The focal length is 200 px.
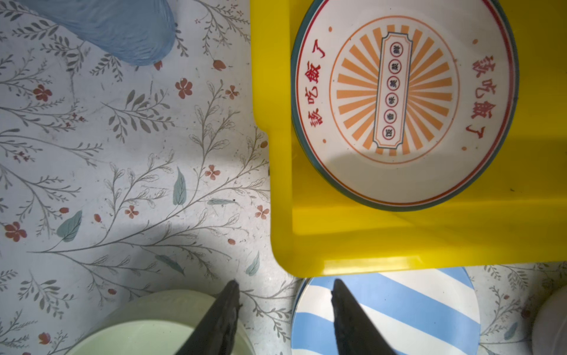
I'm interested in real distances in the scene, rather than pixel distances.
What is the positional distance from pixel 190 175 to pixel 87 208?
10.3 centimetres

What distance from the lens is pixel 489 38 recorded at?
0.17 meters

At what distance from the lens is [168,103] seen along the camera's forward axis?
0.627 feet

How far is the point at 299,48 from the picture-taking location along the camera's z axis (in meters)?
0.16

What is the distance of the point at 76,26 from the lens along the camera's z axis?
0.12 meters

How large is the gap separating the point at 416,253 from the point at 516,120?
0.693 ft

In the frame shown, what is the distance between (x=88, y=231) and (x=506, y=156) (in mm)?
432

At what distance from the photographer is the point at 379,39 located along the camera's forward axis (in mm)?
176

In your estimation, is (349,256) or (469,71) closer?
(349,256)

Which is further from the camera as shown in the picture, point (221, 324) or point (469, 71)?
point (469, 71)

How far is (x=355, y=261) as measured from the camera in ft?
0.37

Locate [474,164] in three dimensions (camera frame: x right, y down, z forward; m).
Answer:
(0.168, -0.011, 0.175)

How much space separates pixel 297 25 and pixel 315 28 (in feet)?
0.11

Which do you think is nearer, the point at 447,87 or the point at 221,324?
the point at 221,324

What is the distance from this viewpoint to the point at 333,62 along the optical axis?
175 mm

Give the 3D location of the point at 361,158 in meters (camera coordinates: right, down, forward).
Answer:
(0.071, -0.016, 0.182)

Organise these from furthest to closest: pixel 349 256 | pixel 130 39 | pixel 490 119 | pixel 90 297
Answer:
1. pixel 90 297
2. pixel 490 119
3. pixel 130 39
4. pixel 349 256

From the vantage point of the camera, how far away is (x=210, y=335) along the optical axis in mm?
63

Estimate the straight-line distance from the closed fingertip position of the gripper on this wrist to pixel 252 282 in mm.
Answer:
132

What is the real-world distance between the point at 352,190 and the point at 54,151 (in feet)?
0.91

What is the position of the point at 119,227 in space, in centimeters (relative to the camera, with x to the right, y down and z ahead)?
(-16.3, 4.6, 19.7)

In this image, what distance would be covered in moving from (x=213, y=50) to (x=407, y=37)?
177 mm

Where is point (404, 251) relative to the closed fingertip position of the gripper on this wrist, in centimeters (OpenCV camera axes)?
(7.0, -1.2, 2.1)

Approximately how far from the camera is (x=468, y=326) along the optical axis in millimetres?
217

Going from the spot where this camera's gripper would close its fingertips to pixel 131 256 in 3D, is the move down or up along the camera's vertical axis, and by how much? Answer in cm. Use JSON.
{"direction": "down", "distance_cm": 2.3}

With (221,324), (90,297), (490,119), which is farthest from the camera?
(90,297)

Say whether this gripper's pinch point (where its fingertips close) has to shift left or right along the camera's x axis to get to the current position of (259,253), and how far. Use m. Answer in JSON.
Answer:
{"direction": "left", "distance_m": 0.025}
